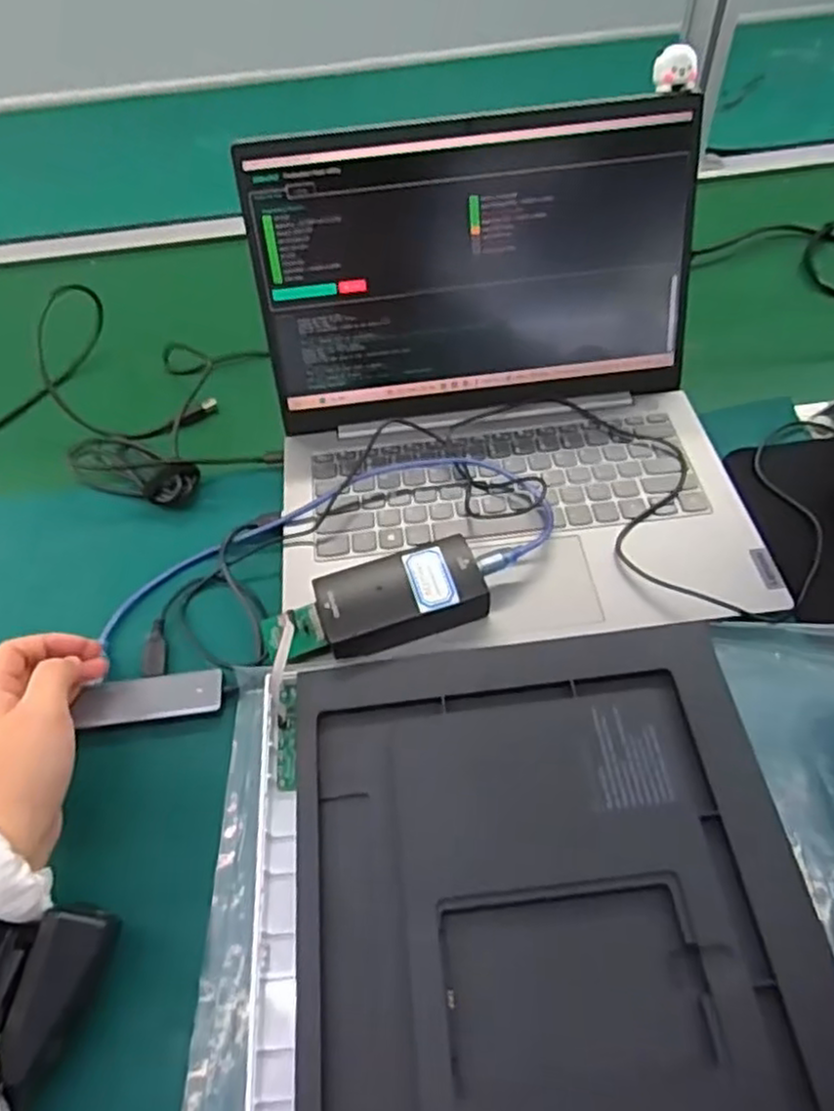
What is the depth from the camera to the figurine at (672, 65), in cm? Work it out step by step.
Opposite edges: (675, 43), (675, 91)
Physical size across the view ≈ 3.2 cm
Size in the image = 91 - 43 = 48 px
Focal length ≈ 720 px
Distance = focal length · physical size / size in the image = 720 · 3.2 / 48 = 48.0 cm
